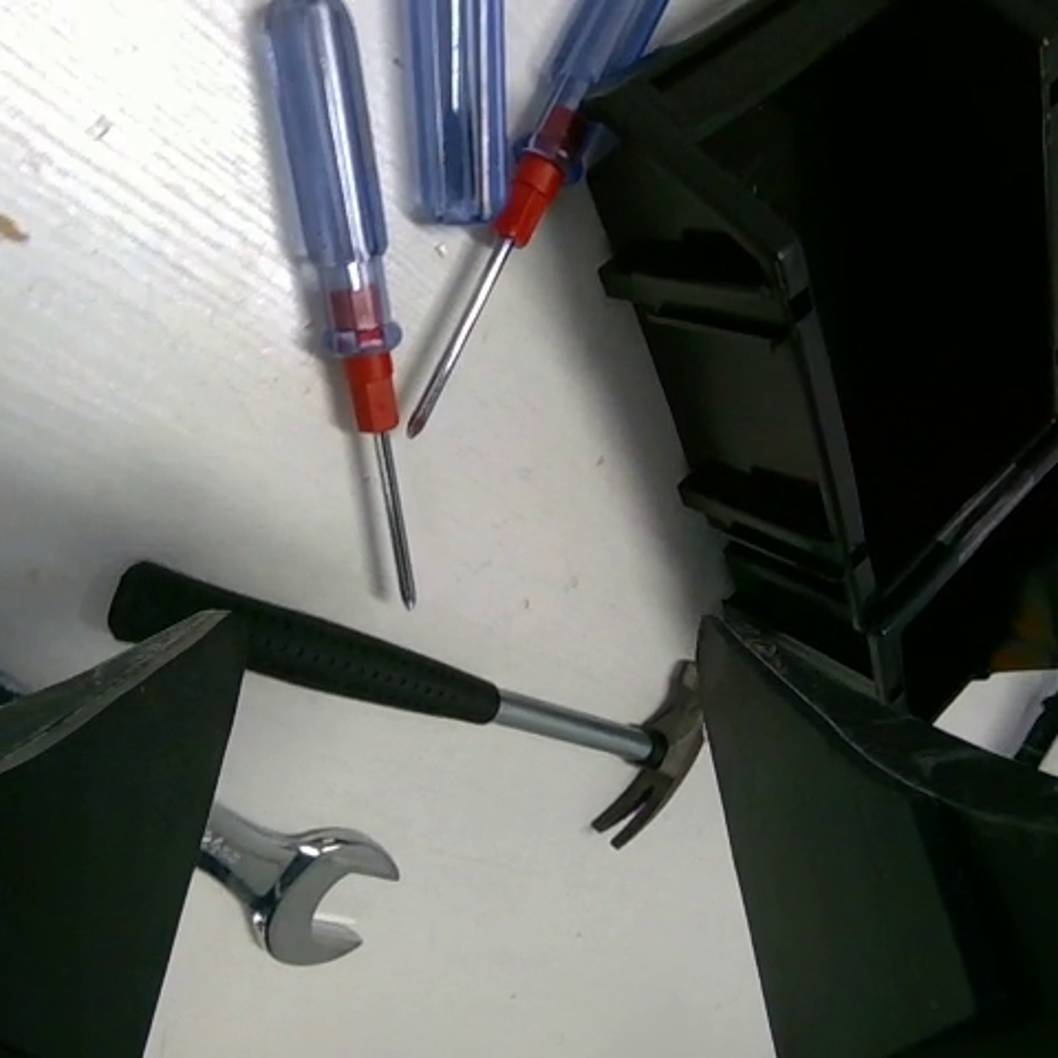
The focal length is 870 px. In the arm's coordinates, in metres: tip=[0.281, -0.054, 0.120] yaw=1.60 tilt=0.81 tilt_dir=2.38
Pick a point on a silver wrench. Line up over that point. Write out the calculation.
Silver wrench: pixel (281, 876)
Going straight down, the gripper lands at: (241, 489)
Error right in the picture ≈ -0.002 m
Error up in the picture ≈ -0.127 m
Picture right, in the arm's axes = (cos(yaw), sin(yaw)) = (cos(1.60), sin(1.60)) = (-0.029, 1.000)
Picture up, in the arm's axes = (-sin(yaw), cos(yaw)) = (-1.000, -0.029)
Move = error right × picture right + error up × picture up = -0.002 × (-0.029, 1.000) + (-0.127) × (-1.000, -0.029) = (0.127, 0.002) m
Goal = tip + move = (0.281, -0.054) + (0.127, 0.002) = (0.408, -0.052) m
Length of the move = √(0.127² + 0.002²) = 0.127 m
Lined up before the move (within 0.02 m)? 0.127 ≥ 0.02, so no
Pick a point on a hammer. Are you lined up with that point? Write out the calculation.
Hammer: pixel (309, 651)
Going straight down, the gripper lands at: (241, 489)
Error right in the picture ≈ 0.011 m
Error up in the picture ≈ -0.047 m
Picture right, in the arm's axes = (cos(yaw), sin(yaw)) = (cos(1.60), sin(1.60)) = (-0.029, 1.000)
Picture up, in the arm's axes = (-sin(yaw), cos(yaw)) = (-1.000, -0.029)
Move = error right × picture right + error up × picture up = 0.011 × (-0.029, 1.000) + (-0.047) × (-1.000, -0.029) = (0.047, 0.012) m
Goal = tip + move = (0.281, -0.054) + (0.047, 0.012) = (0.328, -0.042) m
Length of the move = √(0.047² + 0.012²) = 0.049 m
Lined up (within 0.02 m)? 0.049 ≥ 0.02, so no
